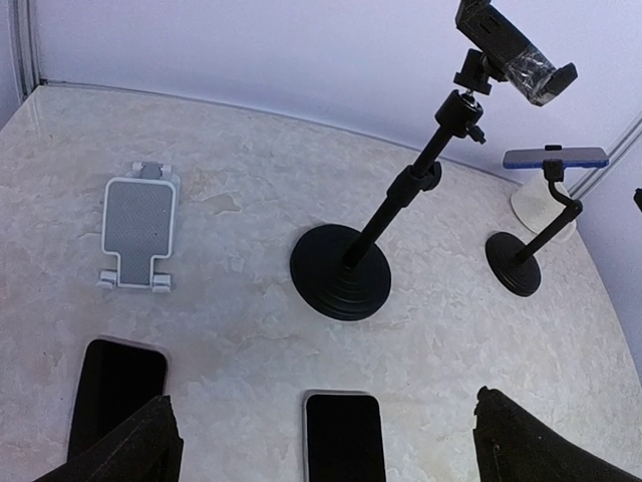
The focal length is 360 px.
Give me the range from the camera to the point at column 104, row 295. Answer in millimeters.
274
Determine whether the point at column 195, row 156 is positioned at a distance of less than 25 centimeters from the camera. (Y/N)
N
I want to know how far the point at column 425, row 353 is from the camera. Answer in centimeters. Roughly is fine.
36
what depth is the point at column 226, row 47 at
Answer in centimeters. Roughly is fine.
45
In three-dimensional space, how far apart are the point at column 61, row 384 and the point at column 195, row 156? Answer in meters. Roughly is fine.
0.30
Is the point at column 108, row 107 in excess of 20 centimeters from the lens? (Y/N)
Y
